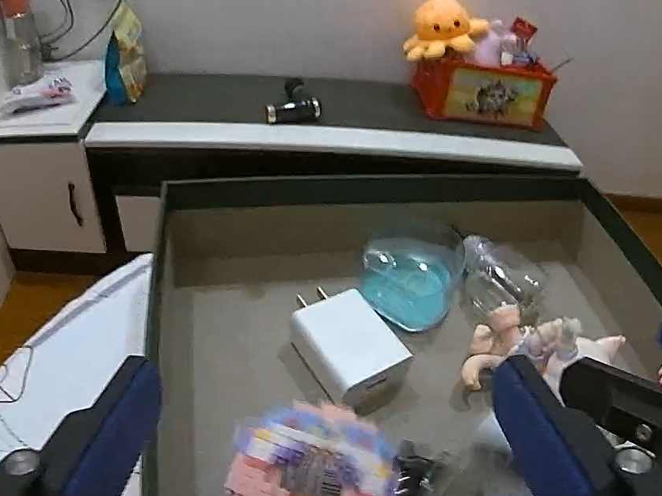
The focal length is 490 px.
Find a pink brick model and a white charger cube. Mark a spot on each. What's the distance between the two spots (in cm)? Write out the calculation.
Pink brick model: pixel (310, 485), depth: about 13.5 cm
White charger cube: pixel (344, 342), depth: about 22.2 cm
Offset across the image: about 2.9 cm
Depth offset = 22.2 - 13.5 = 8.7 cm
Total distance = sqrt(offset across the image^2 + depth offset^2) = sqrt(2.9^2 + 8.7^2) = 9.2 cm
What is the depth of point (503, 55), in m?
1.19
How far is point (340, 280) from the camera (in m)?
0.28
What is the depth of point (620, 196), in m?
1.66
